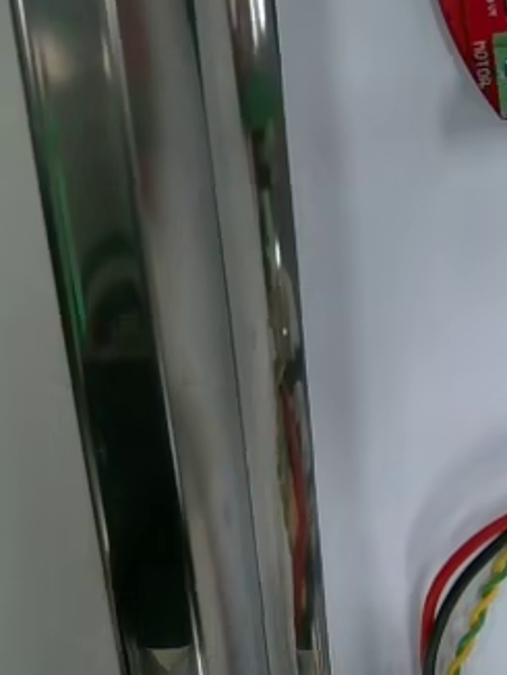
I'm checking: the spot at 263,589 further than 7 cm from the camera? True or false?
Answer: True.
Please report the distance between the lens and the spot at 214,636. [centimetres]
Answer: Looks like 10.8 cm.
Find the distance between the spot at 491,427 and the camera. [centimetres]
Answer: It's about 12.6 cm away.
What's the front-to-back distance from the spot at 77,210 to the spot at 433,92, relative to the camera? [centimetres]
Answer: Around 2.2 cm, I think.
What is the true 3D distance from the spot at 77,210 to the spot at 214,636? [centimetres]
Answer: About 5.8 cm.
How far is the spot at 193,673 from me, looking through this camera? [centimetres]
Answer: Maybe 10.8 cm.
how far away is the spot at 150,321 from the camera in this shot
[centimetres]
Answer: Its depth is about 9.5 cm.
